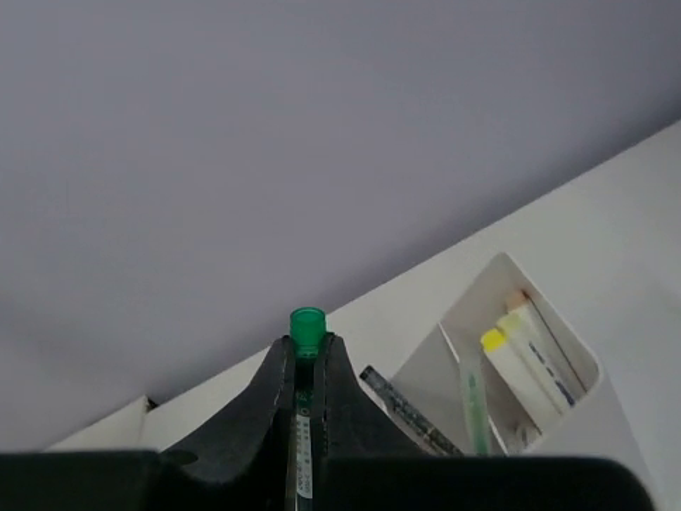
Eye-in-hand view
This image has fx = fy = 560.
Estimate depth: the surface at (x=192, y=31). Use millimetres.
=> about 415 mm
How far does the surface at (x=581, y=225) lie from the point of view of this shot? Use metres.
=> about 0.444 m
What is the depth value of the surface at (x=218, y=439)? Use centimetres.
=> about 8.0 cm
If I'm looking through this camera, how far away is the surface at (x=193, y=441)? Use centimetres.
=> about 8.1 cm
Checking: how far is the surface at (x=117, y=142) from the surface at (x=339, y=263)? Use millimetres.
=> about 225 mm
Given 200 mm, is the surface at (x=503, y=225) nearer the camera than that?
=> no
